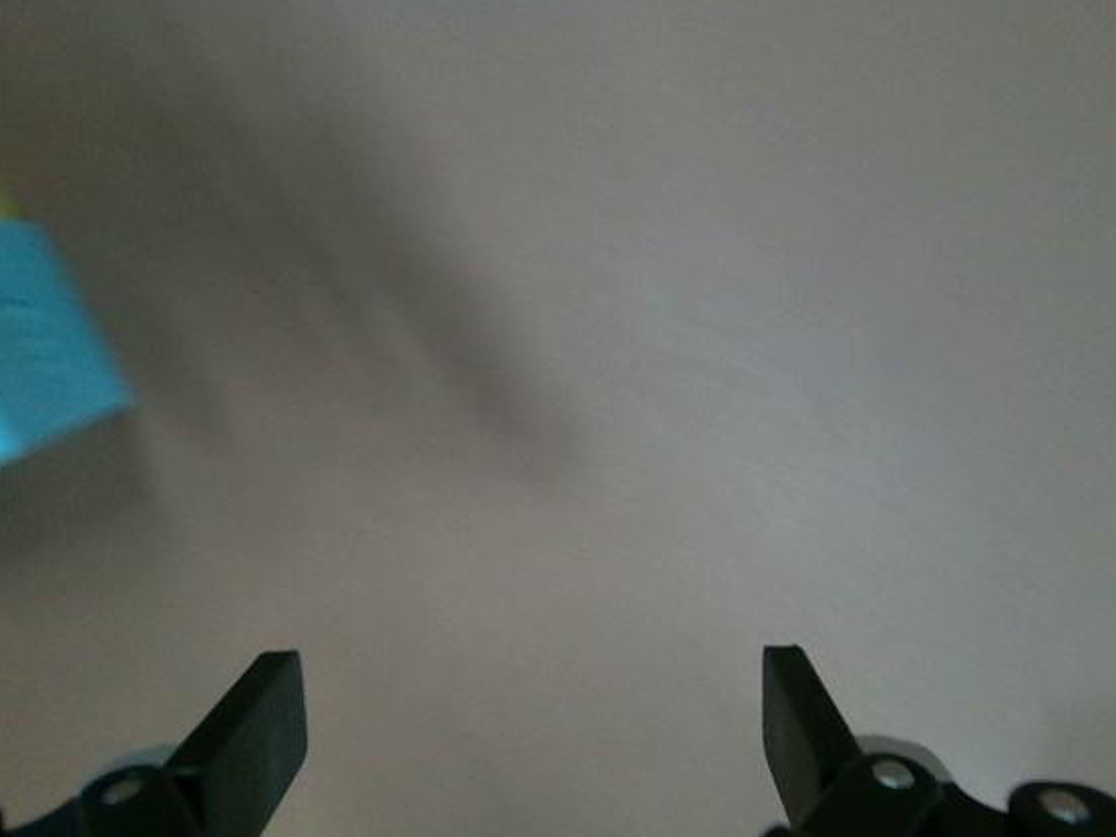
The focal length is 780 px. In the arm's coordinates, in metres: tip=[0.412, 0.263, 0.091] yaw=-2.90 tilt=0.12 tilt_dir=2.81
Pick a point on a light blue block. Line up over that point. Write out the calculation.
Light blue block: at (29, 371)
Going straight down, the gripper lands at: (519, 500)
Error right in the picture ≈ -0.124 m
Error up in the picture ≈ 0.055 m
Picture right, in the arm's axes = (cos(yaw), sin(yaw)) = (cos(-2.90), sin(-2.90)) = (-0.971, -0.239)
Picture up, in the arm's axes = (-sin(yaw), cos(yaw)) = (0.239, -0.971)
Move = error right × picture right + error up × picture up = -0.124 × (-0.971, -0.239) + 0.055 × (0.239, -0.971) = (0.134, -0.024) m
New position = tip + move = (0.412, 0.263) + (0.134, -0.024) = (0.546, 0.239) m
Length of the move = √(0.134² + (-0.024)²) = 0.136 m
Already lined up (within 0.02 m)? 0.136 ≥ 0.02, so no
